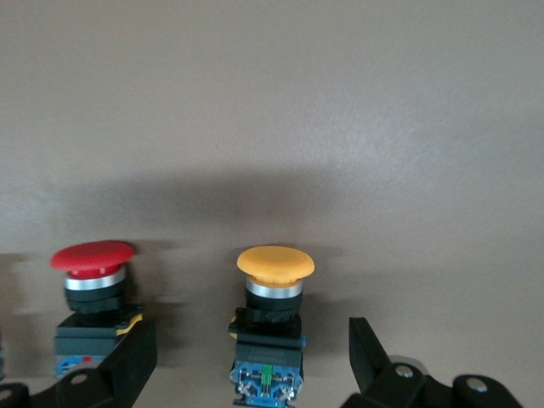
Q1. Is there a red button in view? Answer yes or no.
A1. Yes.

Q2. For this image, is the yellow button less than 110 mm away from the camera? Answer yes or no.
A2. No.

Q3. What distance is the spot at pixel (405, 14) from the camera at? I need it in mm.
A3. 173 mm.

